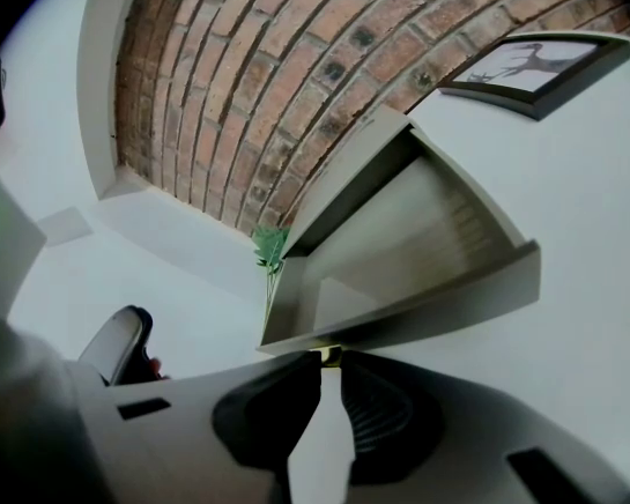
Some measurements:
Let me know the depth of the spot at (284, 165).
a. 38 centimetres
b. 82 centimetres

a

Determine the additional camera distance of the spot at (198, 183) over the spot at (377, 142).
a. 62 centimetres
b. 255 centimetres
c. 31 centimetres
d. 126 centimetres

c

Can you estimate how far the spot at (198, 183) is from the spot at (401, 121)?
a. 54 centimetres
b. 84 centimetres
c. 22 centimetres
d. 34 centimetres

a

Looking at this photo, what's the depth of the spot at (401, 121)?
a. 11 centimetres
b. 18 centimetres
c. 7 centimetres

a

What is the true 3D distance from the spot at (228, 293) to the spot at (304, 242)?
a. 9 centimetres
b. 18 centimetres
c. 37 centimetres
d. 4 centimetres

c

